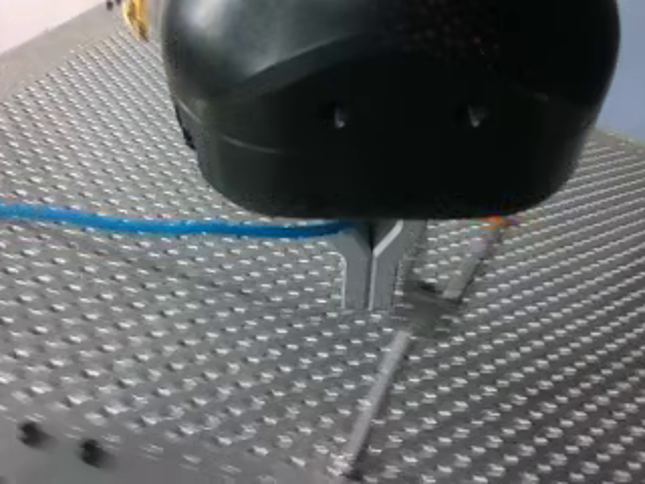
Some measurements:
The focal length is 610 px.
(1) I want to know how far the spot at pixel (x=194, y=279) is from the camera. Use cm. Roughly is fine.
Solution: 42 centimetres
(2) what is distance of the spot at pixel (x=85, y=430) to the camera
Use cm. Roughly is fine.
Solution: 31 centimetres
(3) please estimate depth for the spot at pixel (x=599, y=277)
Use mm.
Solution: 537 millimetres
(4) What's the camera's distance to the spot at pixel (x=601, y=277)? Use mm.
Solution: 537 millimetres
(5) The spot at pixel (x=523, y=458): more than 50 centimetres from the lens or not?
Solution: no
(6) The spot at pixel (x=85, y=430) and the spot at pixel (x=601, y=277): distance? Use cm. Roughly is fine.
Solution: 44 centimetres
